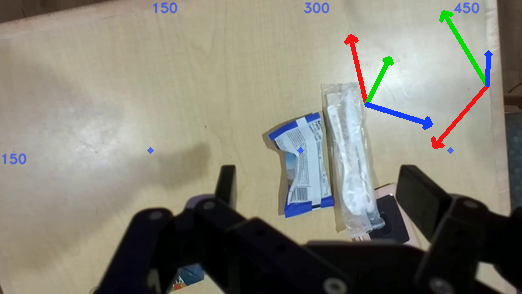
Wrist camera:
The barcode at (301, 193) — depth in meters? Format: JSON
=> {"estimate_m": 0.400}
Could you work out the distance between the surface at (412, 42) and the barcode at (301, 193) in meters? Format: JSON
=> {"estimate_m": 0.245}
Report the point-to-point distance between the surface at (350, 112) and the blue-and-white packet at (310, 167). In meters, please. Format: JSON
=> {"estimate_m": 0.089}
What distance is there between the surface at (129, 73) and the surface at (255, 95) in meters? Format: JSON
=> {"estimate_m": 0.166}
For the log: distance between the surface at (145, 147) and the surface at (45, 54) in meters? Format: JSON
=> {"estimate_m": 0.171}
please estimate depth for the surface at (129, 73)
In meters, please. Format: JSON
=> {"estimate_m": 0.390}
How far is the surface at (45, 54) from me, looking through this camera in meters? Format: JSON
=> {"estimate_m": 0.386}
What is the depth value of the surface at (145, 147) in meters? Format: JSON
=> {"estimate_m": 0.406}
